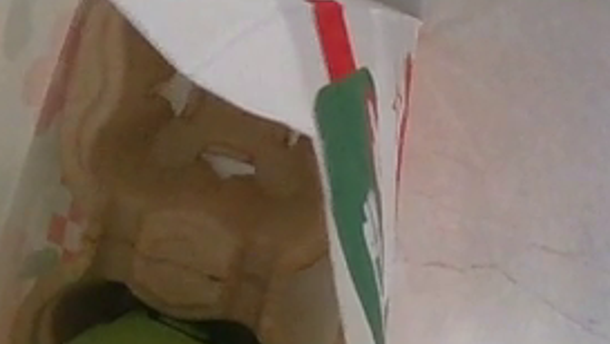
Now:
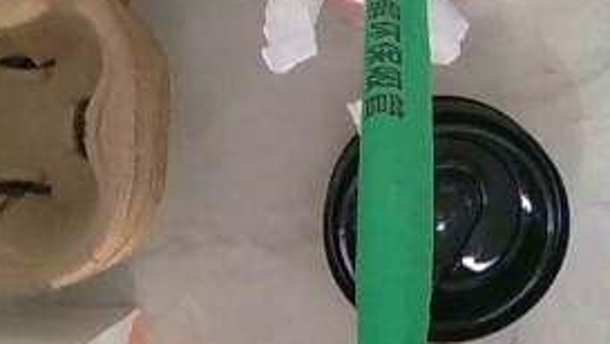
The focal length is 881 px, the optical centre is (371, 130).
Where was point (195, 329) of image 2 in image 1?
[500, 41]
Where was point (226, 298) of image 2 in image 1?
[542, 16]
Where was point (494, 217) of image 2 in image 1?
out of view
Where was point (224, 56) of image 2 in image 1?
out of view
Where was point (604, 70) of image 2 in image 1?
out of view
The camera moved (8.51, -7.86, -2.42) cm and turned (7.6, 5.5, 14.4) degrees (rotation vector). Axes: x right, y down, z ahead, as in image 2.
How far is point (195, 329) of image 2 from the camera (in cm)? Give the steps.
In image 1: (500, 41)
Lens distortion: small
Corrected for the turn = (500, 41) rotated by (-7.6, -5.5, -14.4) degrees = (404, 139)
Disparity in x = 404 - 195 = 209 px
Pixels from centre = 404 - 371 = 33 px
Depth = (focal length * move right - pixels from centre * move ahead) / disparity = (881 * 8.51 - 33 * (-2.42)) / 209 = (7497.31 - (-79.86)) / 209 = 7577.17 / 209 = 36.3 cm
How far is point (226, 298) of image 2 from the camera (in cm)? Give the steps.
In image 1: (542, 16)
Lens distortion: small
Corrected for the turn = (542, 16) rotated by (-7.6, -5.5, -14.4) degrees = (437, 106)
Disparity in x = 437 - 226 = 211 px
Pixels from centre = 437 - 371 = 66 px
Depth = (focal length * move right - pixels from centre * move ahead) / disparity = (881 * 8.51 - 66 * (-2.42)) / 211 = (7497.31 - (-159.72)) / 211 = 7657.03 / 211 = 36.3 cm
